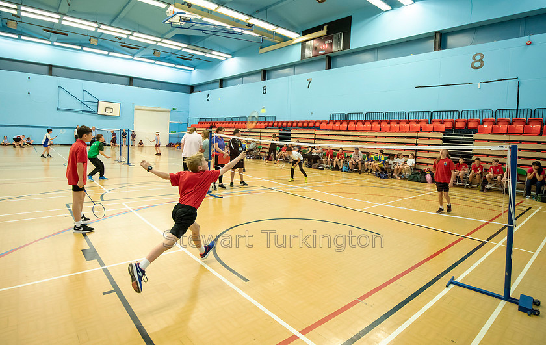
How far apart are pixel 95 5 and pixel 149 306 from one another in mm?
26136

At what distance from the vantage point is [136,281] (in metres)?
3.36

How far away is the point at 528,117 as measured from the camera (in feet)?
45.6

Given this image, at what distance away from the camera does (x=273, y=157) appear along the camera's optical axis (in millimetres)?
23094

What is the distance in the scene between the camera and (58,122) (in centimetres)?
3112

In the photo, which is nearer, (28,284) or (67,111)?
(28,284)

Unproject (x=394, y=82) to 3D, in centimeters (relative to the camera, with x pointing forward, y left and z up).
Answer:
(1873, -797, 591)

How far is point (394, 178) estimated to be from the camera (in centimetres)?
1633

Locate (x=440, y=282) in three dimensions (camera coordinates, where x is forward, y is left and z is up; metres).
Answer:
(4.25, -2.48, -1.63)

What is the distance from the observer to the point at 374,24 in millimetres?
19562

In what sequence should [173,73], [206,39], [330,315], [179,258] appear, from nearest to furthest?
[330,315]
[179,258]
[206,39]
[173,73]

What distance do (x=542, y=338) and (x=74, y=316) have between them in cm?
511

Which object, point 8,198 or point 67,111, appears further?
point 67,111

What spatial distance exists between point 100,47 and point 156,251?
37.1 metres

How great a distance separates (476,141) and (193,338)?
16.1m

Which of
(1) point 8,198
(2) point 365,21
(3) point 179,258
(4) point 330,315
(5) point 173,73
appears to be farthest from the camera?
(5) point 173,73

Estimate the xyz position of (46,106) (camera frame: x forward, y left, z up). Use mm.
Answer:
(30344, 23987, 6952)

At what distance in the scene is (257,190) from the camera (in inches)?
438

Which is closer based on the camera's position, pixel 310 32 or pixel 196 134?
pixel 196 134

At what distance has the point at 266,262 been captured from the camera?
471 cm

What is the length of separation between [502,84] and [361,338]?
16987 millimetres

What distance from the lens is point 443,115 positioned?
16578 mm

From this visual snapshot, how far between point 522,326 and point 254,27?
26.3 meters
